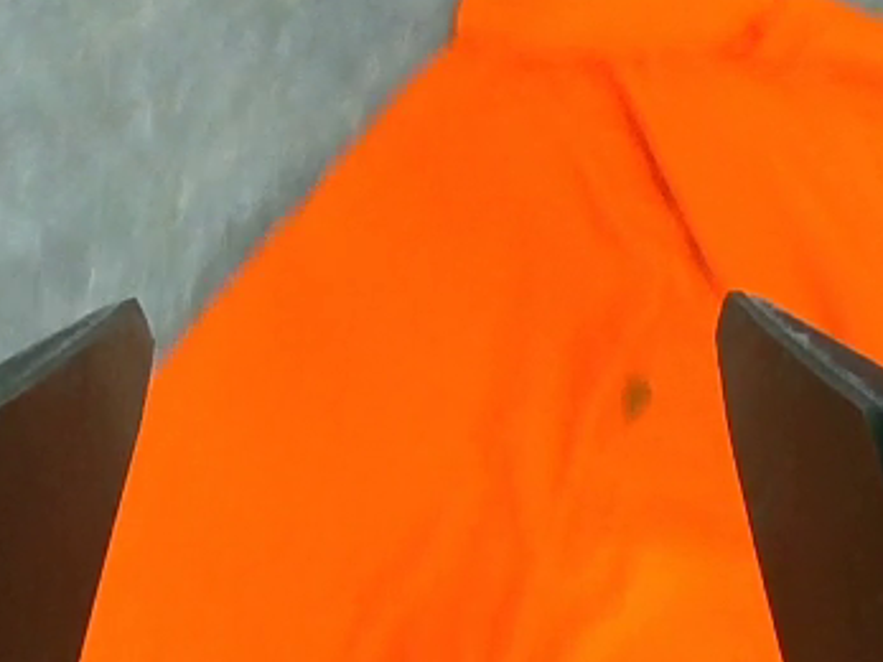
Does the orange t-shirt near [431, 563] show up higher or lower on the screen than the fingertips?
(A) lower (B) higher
A
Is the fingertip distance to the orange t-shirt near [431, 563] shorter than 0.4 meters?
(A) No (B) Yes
B
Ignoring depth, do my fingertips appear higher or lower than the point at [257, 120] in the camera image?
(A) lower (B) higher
A
